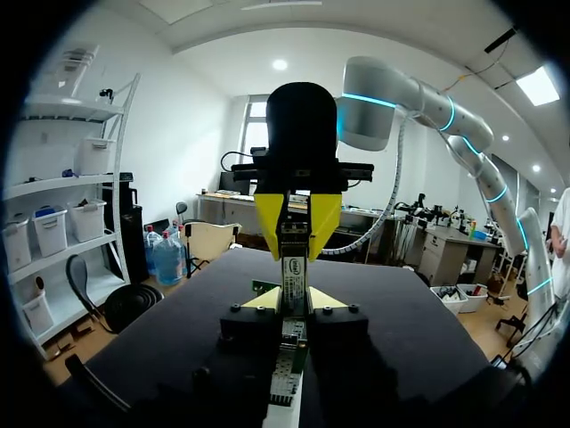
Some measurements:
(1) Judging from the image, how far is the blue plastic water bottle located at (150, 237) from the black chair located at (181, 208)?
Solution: 70.6 cm
